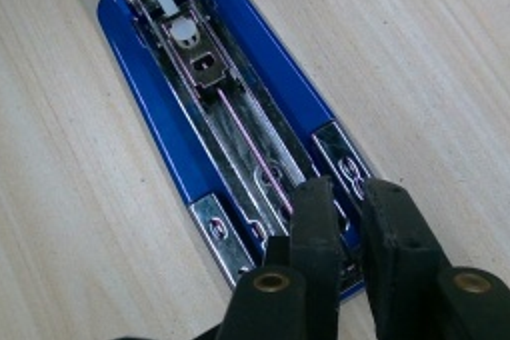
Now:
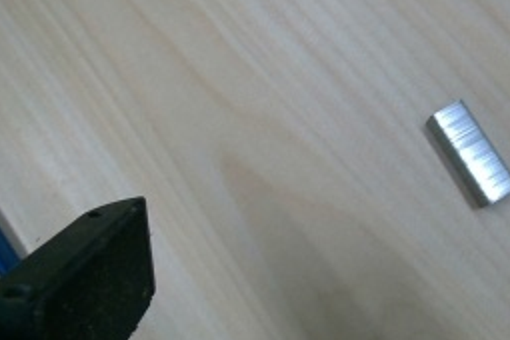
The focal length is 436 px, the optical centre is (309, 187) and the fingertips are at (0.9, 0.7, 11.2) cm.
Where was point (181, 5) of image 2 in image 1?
out of view
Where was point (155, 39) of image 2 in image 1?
out of view
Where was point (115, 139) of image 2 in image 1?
[478, 87]
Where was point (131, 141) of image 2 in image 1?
[495, 91]
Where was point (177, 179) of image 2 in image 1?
out of view
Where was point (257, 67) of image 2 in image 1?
out of view
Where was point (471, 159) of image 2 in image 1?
out of view
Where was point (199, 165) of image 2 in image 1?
out of view
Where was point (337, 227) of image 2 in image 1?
out of view
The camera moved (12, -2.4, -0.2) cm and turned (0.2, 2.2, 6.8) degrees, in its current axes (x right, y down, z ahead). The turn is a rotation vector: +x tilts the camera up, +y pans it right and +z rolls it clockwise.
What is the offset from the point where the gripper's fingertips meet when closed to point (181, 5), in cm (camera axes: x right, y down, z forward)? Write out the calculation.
Same point in image 1: out of view, so can't triangulate
Estimated depth ≈ 16.7 cm
Right of the camera = (x - centre x) * depth / focal length = (181 - 309) * 16.7 / 436 = -4.9 cm
Down from the camera = (y - centre y) * depth / focal length = (5 - 187) * 16.7 / 436 = -7.0 cm
From the fingertips = (right, down, depth) - fingertips = (-4.9, -7.0, 16.7) - (0.9, 0.7, 11.2) = (-5.8, -7.7, 5.5) cm
Would closing now pinch that exact spot? no
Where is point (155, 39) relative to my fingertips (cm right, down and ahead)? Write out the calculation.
Same point in image 1: out of view, so can't triangulate
Estimated depth ≈ 16.5 cm
Right of the camera = (x - centre x) * depth / focal length = (155 - 309) * 16.5 / 436 = -5.8 cm
Down from the camera = (y - centre y) * depth / focal length = (39 - 187) * 16.5 / 436 = -5.6 cm
From the fingertips = (right, down, depth) - fingertips = (-5.8, -5.6, 16.5) - (0.9, 0.7, 11.2) = (-6.7, -6.3, 5.3) cm
Would closing now pinch that exact spot? no
